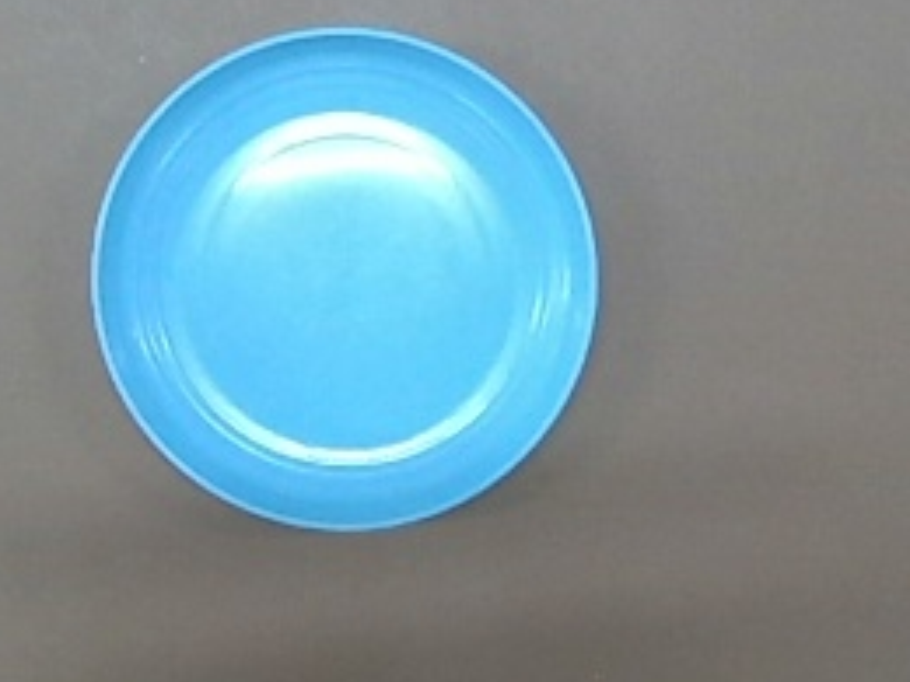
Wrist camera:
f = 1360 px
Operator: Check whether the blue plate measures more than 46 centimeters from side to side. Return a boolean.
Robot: false
